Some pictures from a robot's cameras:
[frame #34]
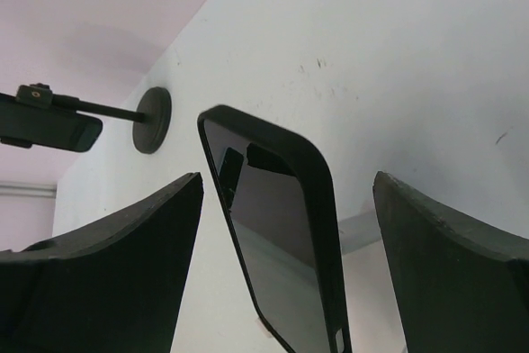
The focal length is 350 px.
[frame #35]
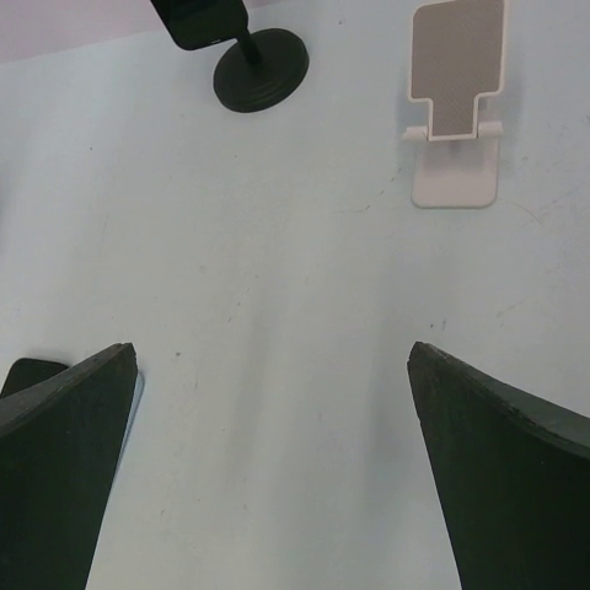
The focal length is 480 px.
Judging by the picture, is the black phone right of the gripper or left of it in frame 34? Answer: left
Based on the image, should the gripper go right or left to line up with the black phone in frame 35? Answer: left
